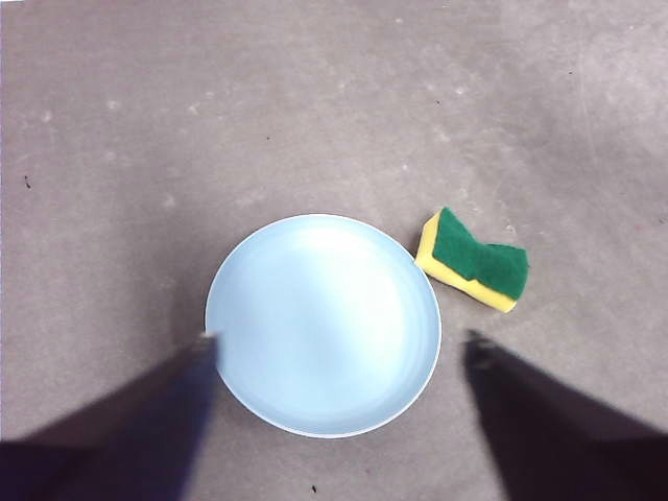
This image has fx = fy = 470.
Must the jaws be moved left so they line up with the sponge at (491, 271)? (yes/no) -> No
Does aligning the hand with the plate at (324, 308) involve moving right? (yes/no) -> No
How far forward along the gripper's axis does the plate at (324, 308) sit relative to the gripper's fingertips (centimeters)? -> 26.7
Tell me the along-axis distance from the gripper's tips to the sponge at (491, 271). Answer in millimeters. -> 283
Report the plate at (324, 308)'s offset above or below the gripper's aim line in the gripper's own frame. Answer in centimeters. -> down: 12.6
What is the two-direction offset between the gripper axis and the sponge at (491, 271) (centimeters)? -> right: 13.6; down: 9.7
